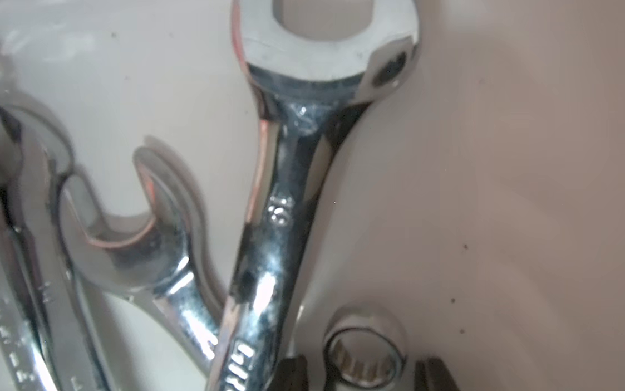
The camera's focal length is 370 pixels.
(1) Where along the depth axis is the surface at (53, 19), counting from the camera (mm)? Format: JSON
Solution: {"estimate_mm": 94}
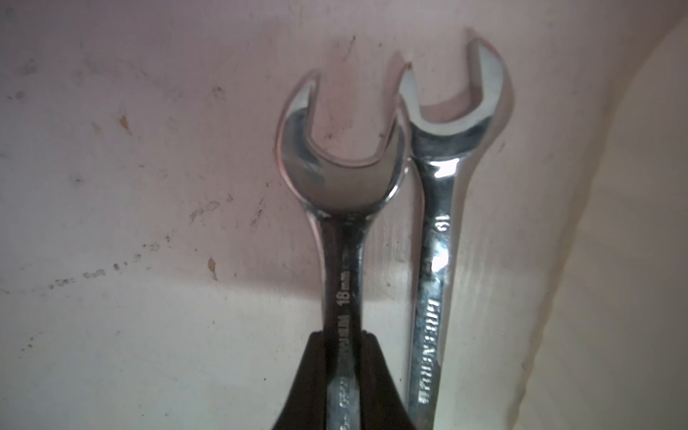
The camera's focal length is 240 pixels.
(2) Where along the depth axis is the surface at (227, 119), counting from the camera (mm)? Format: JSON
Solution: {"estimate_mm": 89}
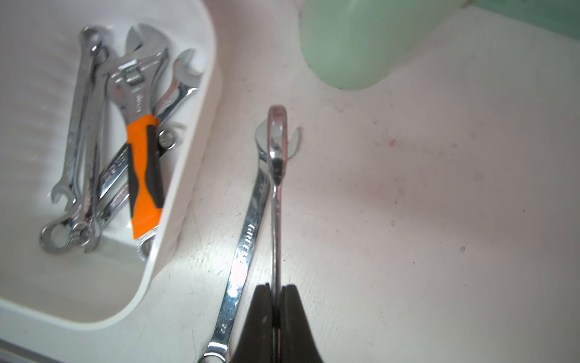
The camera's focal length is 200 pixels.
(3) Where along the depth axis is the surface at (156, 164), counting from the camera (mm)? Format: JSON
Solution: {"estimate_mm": 189}
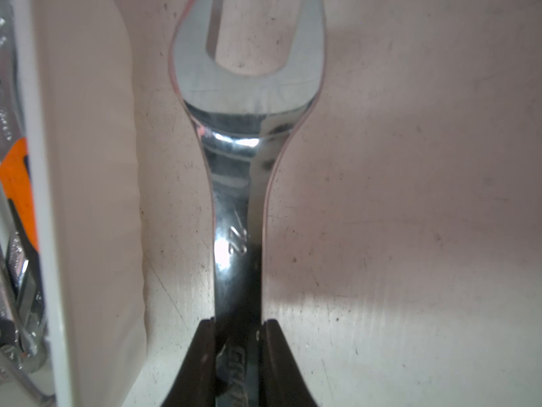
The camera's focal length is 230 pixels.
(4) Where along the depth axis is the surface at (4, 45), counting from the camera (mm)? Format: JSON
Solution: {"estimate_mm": 108}
